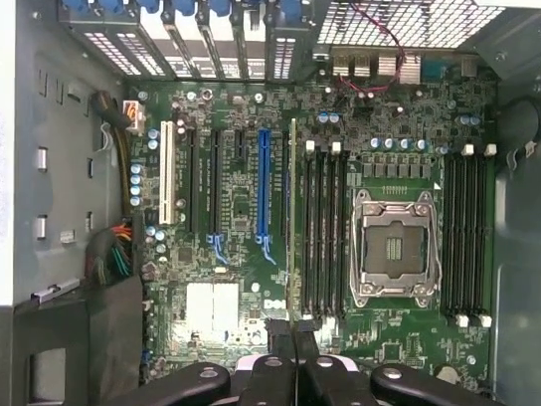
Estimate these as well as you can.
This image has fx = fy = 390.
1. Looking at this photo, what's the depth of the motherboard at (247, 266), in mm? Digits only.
342
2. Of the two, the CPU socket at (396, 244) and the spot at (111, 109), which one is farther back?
CPU socket at (396, 244)
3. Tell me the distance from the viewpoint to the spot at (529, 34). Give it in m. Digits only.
0.245
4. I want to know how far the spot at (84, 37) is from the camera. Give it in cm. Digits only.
25.1
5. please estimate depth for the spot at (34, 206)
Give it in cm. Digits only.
21.4
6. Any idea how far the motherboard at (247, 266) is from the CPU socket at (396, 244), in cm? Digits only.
13.2
